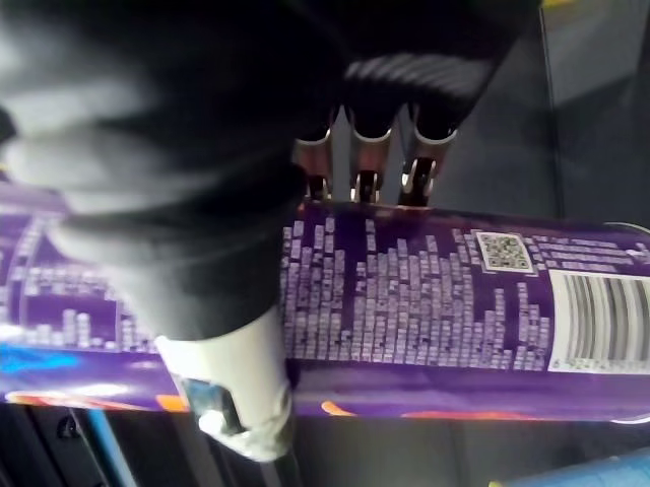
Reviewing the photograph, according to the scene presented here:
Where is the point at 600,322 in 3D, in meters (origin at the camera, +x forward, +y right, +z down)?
(0.093, 0.086, 0.021)

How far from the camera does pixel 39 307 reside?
3.29 inches

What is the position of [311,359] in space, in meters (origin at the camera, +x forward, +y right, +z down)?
(0.089, -0.002, 0.030)

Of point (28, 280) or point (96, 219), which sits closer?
point (96, 219)

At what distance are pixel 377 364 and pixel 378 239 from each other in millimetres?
37

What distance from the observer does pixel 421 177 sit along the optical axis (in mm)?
120

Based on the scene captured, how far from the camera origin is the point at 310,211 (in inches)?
3.92

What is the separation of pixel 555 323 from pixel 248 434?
9.3cm

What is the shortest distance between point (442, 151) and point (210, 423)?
111 millimetres

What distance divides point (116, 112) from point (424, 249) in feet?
0.273

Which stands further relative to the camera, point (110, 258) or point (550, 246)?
point (550, 246)

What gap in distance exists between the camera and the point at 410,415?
9.6 cm

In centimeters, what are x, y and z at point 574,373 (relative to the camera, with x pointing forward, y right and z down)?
(9.2, 7.7, 3.6)

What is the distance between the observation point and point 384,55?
0.204ft

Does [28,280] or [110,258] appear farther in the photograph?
[28,280]

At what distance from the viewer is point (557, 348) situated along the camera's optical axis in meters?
0.091

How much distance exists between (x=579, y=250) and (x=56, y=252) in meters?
0.158

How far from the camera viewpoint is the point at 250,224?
0.054 meters

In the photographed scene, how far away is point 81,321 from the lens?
85 mm

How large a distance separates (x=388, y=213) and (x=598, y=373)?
8.1 centimetres

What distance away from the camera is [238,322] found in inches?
2.53
